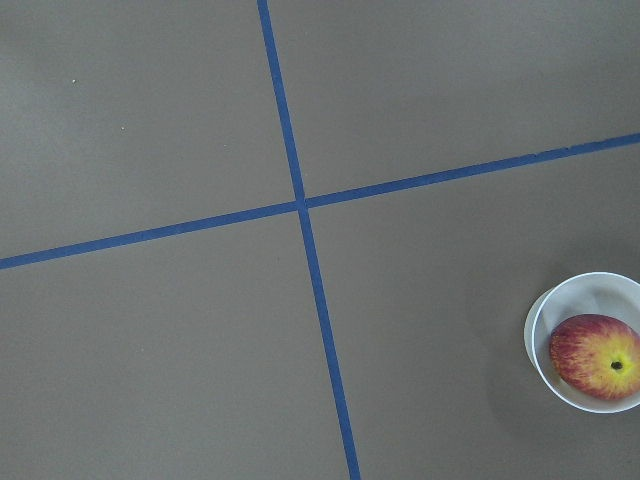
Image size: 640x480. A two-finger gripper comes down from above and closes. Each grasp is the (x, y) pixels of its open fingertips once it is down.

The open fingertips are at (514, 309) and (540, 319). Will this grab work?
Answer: Yes

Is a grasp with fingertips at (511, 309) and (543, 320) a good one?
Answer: Yes

